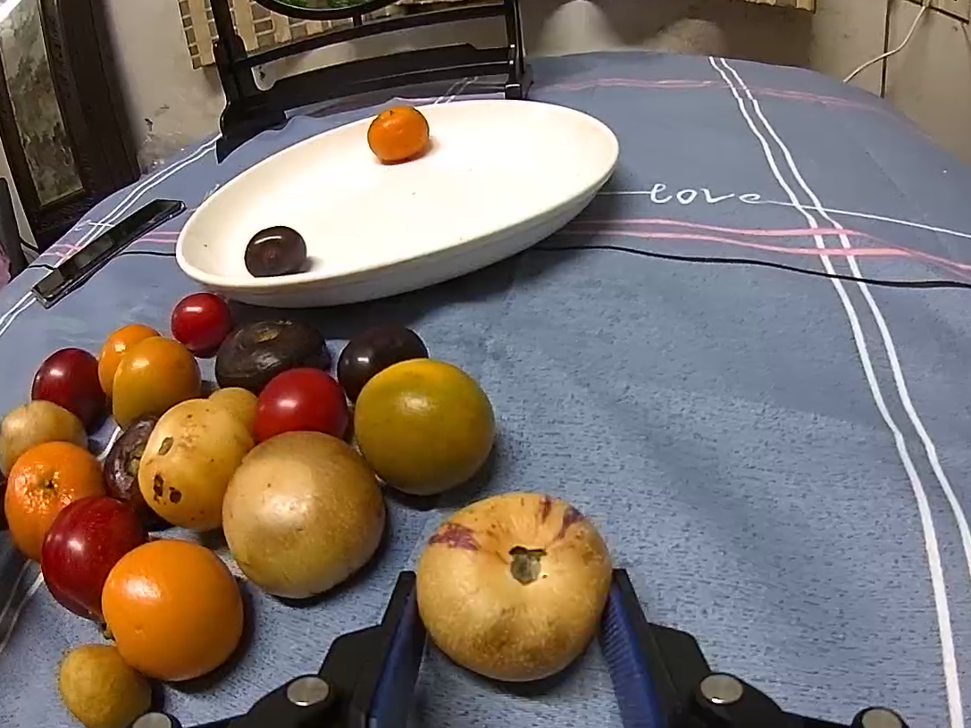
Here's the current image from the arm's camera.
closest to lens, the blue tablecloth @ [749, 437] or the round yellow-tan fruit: The round yellow-tan fruit.
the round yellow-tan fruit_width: 3.9cm.
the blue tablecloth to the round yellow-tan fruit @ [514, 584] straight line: 9.5cm.
